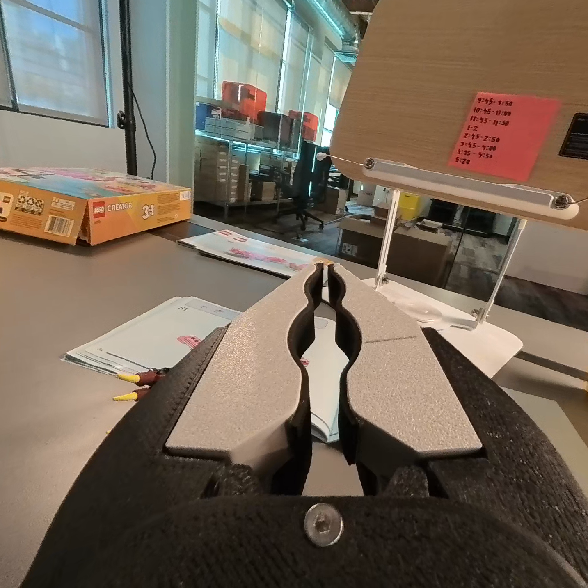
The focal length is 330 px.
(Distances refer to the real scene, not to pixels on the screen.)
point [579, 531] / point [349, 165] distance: 15.9 in
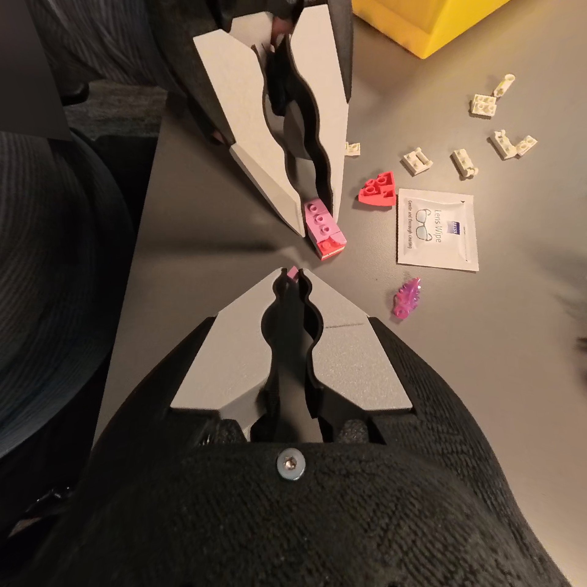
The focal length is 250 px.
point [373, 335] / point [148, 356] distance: 5.0 in
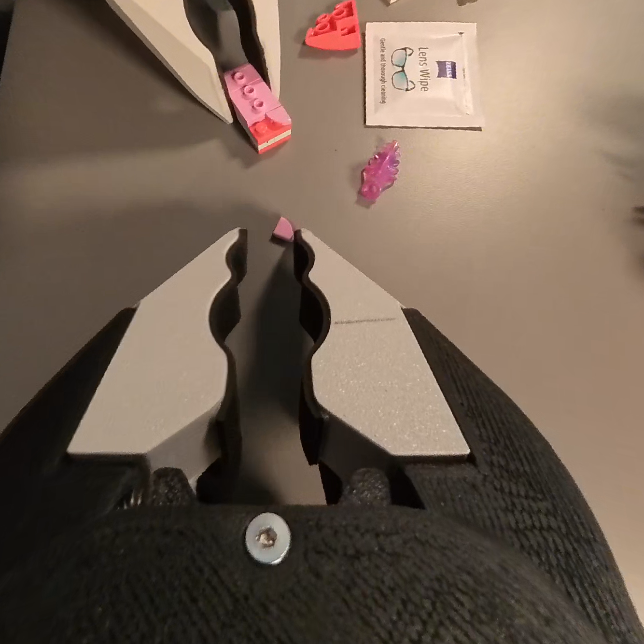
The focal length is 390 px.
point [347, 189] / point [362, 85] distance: 2.1 in
